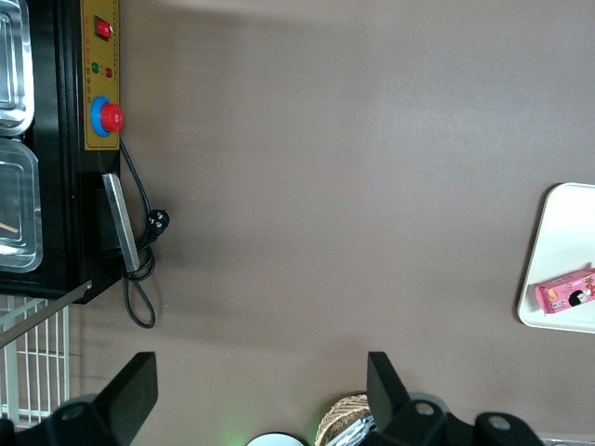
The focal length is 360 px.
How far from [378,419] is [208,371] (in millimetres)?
633

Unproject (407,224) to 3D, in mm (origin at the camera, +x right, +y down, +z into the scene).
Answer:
(180, -6, 605)

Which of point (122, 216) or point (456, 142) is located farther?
point (456, 142)

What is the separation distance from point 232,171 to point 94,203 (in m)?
0.21

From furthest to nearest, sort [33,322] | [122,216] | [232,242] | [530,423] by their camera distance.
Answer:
[530,423], [232,242], [122,216], [33,322]

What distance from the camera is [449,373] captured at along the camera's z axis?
0.67 metres

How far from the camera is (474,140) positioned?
573 mm

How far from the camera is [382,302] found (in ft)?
2.09

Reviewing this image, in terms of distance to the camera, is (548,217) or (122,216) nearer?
(122,216)

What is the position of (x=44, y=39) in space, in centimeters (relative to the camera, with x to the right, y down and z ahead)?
(-29.9, -22.0, 41.9)

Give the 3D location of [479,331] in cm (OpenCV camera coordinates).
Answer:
(32.2, 18.6, 64.6)

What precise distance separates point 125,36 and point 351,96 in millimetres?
361

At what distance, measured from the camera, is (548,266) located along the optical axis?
61.1 centimetres

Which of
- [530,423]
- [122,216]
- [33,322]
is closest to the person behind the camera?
[33,322]

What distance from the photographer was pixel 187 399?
0.69 meters

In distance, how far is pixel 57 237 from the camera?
461 mm

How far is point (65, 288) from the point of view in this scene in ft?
1.56

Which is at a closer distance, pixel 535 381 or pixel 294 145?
pixel 294 145

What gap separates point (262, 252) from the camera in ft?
2.05

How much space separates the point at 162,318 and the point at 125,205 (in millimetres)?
218

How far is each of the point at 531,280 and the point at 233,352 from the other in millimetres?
543

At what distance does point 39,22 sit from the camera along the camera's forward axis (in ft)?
1.36

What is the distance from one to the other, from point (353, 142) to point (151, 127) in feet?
1.08
